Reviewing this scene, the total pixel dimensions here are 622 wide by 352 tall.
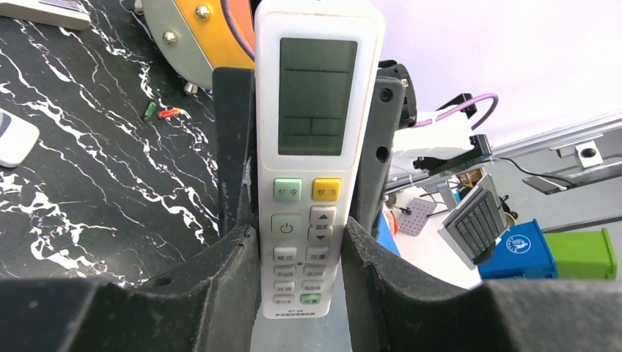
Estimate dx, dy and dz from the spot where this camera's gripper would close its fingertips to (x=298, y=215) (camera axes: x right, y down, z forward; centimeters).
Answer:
(0.0, -0.3, -2.2)

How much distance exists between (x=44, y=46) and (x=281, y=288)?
18.47 inches

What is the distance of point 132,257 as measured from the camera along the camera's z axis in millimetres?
417

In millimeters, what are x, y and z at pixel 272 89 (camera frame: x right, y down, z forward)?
(-10, -28, 99)

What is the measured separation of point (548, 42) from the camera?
642 mm

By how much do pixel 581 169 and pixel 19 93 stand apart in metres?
1.072

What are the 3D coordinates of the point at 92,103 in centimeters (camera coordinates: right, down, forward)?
(-29.5, -10.4, 43.4)

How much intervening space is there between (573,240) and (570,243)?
0.109ft

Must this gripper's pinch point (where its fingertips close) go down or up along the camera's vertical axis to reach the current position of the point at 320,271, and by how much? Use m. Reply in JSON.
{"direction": "down", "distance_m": 0.025}

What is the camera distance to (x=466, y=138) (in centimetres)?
41.6

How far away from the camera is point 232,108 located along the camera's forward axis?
6.73 inches

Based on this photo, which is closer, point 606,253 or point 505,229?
point 505,229

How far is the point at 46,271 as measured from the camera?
1.101 ft

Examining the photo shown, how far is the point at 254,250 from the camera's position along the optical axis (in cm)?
11.4

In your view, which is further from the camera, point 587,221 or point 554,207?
point 554,207

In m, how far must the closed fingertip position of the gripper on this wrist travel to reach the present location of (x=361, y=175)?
0.042

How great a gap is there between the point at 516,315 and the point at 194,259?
79 millimetres

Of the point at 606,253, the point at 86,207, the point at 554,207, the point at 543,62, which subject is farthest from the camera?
the point at 554,207

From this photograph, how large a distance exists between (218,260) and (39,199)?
14.86 inches

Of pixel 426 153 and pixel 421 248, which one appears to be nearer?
pixel 426 153

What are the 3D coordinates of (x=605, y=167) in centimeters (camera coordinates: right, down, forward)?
(67.0, -2.6, 69.9)

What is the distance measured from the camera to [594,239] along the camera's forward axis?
7.327ft

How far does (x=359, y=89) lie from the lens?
0.330 ft

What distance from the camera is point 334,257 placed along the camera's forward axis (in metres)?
0.142

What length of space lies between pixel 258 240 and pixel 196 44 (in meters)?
0.485

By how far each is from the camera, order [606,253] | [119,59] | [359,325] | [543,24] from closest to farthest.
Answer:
1. [359,325]
2. [119,59]
3. [543,24]
4. [606,253]

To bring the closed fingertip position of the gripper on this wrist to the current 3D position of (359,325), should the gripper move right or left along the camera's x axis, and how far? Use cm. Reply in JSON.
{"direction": "right", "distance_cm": 1.8}
